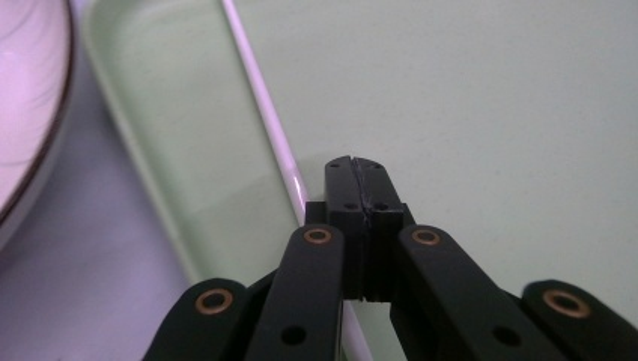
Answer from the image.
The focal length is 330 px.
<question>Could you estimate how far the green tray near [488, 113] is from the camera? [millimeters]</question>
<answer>around 143 millimeters</answer>
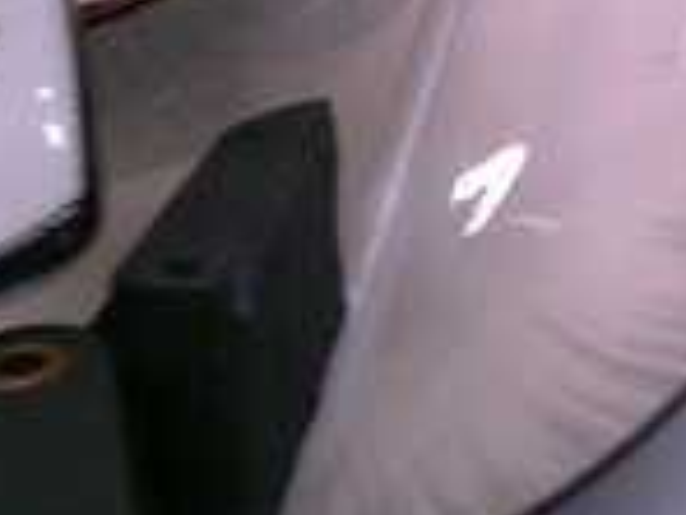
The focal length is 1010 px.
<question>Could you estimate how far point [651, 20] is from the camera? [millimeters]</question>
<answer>around 150 millimeters</answer>
